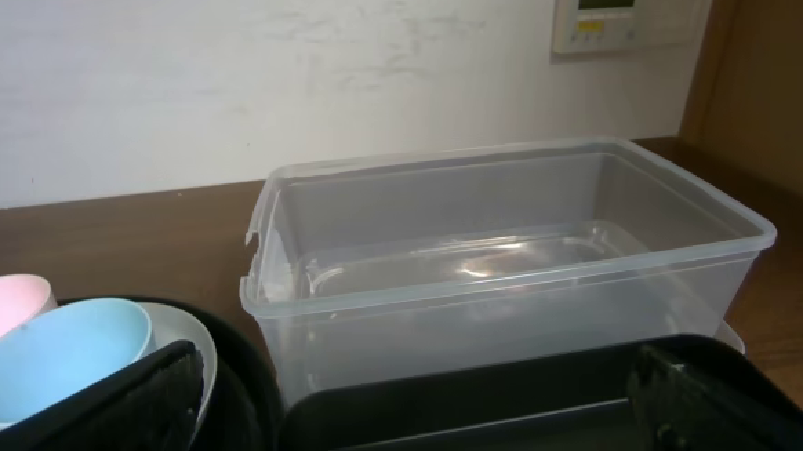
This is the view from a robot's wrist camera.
<question>Measure the sideways offset of the small pale blue cup at [87, 339] from the jaws. I need it in inches.</question>
<answer>7.1 to the left</answer>
<question>how far to the pink cup at [13, 297] from the fingertips
I need it in inches. Leave out the unit.</question>
<answer>11.5</answer>
<question>How far forward until the jaws are level with the small pale blue cup at [87, 339] (inches)? Leave out the unit.</question>
<answer>4.6</answer>
